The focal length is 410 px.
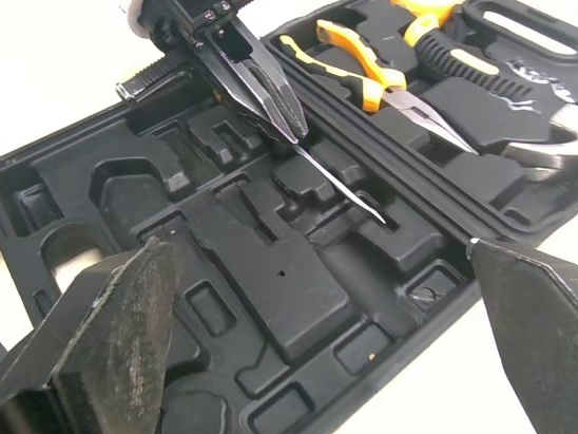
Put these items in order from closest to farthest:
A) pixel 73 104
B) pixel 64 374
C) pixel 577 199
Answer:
pixel 64 374, pixel 577 199, pixel 73 104

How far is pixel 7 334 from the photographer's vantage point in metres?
0.196

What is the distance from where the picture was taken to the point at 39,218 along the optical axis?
22.8 centimetres

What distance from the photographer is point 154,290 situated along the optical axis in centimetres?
8.2

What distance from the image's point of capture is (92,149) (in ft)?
0.799

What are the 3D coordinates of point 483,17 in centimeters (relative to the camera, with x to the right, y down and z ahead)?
(13.8, -14.2, 29.3)

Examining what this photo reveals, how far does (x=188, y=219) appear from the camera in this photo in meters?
0.212

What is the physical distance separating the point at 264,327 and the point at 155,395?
97mm

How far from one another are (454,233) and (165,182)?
0.149 m

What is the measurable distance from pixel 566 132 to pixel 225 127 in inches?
7.52

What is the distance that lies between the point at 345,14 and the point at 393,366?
26.6 centimetres

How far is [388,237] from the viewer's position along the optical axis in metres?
0.194

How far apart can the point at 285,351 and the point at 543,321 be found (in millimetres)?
111

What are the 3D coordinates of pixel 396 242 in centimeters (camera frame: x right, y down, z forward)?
(5.0, 1.2, 19.1)

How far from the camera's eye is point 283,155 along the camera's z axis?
24.0cm

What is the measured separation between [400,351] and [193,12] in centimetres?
18.9

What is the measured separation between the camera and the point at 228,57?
9.11 inches

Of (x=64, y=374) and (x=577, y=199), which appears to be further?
(x=577, y=199)

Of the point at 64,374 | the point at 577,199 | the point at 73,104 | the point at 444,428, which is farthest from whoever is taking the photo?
the point at 73,104

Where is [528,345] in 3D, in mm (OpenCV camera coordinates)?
(44, 24, 74)

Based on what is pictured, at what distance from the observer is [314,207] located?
0.717 ft

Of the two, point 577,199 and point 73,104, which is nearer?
point 577,199

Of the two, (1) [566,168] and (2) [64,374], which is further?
(1) [566,168]
